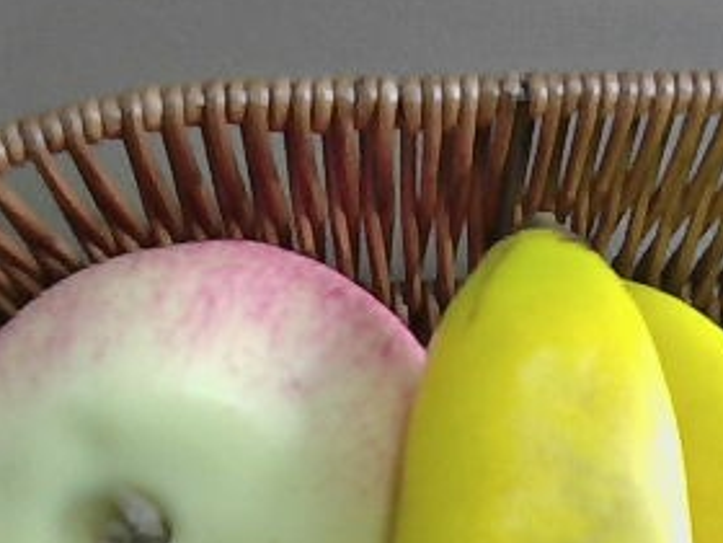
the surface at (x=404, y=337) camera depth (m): 0.17
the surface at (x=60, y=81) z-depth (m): 0.24
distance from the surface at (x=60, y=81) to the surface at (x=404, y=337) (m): 0.10
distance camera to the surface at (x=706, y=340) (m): 0.18
